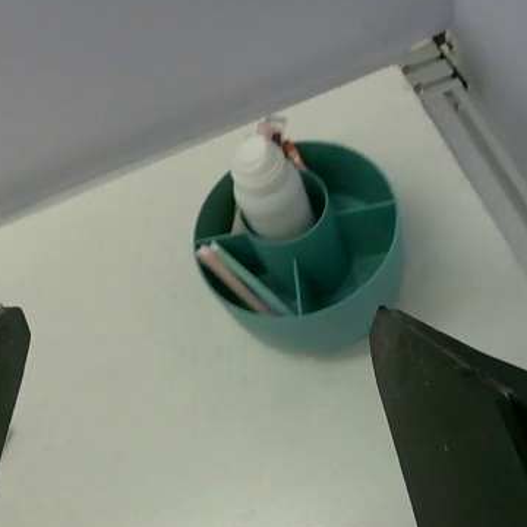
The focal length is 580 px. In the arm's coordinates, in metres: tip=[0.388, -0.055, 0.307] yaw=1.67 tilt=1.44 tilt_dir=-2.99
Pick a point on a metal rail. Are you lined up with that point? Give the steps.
Metal rail: pixel (523, 224)
Going straight down, the gripper lands at: (354, 497)
Error right in the picture ≈ 0.159 m
Error up in the picture ≈ 0.196 m
Picture right, in the arm's axes = (cos(yaw), sin(yaw)) = (cos(1.67), sin(1.67)) = (-0.099, 0.995)
Picture up, in the arm's axes = (-sin(yaw), cos(yaw)) = (-0.995, -0.099)
Move = error right · picture right + error up · picture up = 0.159 · (-0.099, 0.995) + 0.196 · (-0.995, -0.099) = (-0.211, 0.139) m
Target = tip + move = (0.388, -0.055) + (-0.211, 0.139) = (0.177, 0.084) m
Distance to move = √((-0.211)² + 0.139²) = 0.253 m
Lined up (within 0.02 m)? 0.253 ≥ 0.02, so no
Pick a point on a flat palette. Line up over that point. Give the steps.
Flat palette: pixel (234, 281)
Going straight down, the gripper lands at: (354, 497)
Error right in the picture ≈ -0.056 m
Error up in the picture ≈ 0.136 m
Picture right, in the arm's axes = (cos(yaw), sin(yaw)) = (cos(1.67), sin(1.67)) = (-0.099, 0.995)
Picture up, in the arm's axes = (-sin(yaw), cos(yaw)) = (-0.995, -0.099)
Move = error right · picture right + error up · picture up = -0.056 · (-0.099, 0.995) + 0.136 · (-0.995, -0.099) = (-0.130, -0.069) m
Target = tip + move = (0.388, -0.055) + (-0.130, -0.069) = (0.258, -0.124) m
Distance to move = √((-0.130)² + (-0.069)²) = 0.147 m
Lined up before moving (within 0.02 m)? 0.147 ≥ 0.02, so no
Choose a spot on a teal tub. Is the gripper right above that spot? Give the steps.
Teal tub: pixel (333, 322)
Going straight down, the gripper lands at: (354, 497)
Error right in the picture ≈ 0.009 m, ignoring height (the point only appears left of the landing spot because of the viewpoint)
Error up in the picture ≈ 0.097 m
Picture right, in the arm's axes = (cos(yaw), sin(yaw)) = (cos(1.67), sin(1.67)) = (-0.099, 0.995)
Picture up, in the arm's axes = (-sin(yaw), cos(yaw)) = (-0.995, -0.099)
Move = error right · picture right + error up · picture up = 0.009 · (-0.099, 0.995) + 0.097 · (-0.995, -0.099) = (-0.097, -0.001) m
Target = tip + move = (0.388, -0.055) + (-0.097, -0.001) = (0.291, -0.056) m
Distance to move = √((-0.097)² + (-0.001)²) = 0.097 m
Lined up (within 0.02 m)? 0.097 ≥ 0.02, so no
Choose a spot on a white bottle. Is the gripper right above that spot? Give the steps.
White bottle: pixel (268, 189)
Going straight down, the gripper lands at: (354, 497)
Error right in the picture ≈ -0.009 m
Error up in the picture ≈ 0.152 m
Picture right, in the arm's axes = (cos(yaw), sin(yaw)) = (cos(1.67), sin(1.67)) = (-0.099, 0.995)
Picture up, in the arm's axes = (-sin(yaw), cos(yaw)) = (-0.995, -0.099)
Move = error right · picture right + error up · picture up = -0.009 · (-0.099, 0.995) + 0.152 · (-0.995, -0.099) = (-0.150, -0.024) m
Target = tip + move = (0.388, -0.055) + (-0.150, -0.024) = (0.238, -0.079) m
Distance to move = √((-0.150)² + (-0.024)²) = 0.152 m
Lined up (within 0.02 m)? 0.152 ≥ 0.02, so no
